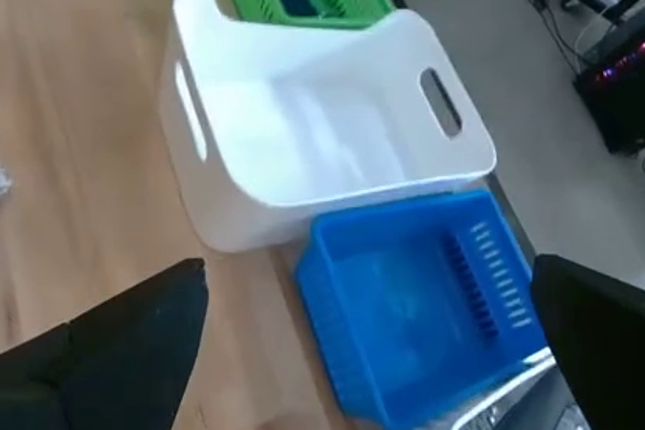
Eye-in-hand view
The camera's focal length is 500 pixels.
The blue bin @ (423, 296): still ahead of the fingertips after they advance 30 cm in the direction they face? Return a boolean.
false
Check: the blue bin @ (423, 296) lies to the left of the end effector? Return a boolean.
false
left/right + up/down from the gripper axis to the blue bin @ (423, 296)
5.2 cm to the right / 13.7 cm down
